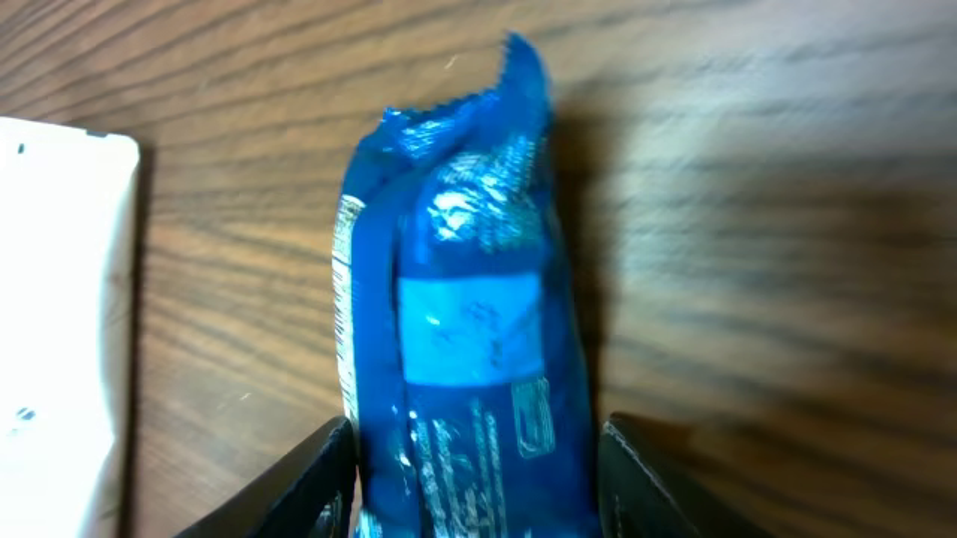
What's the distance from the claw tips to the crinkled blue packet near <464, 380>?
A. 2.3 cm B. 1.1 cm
A
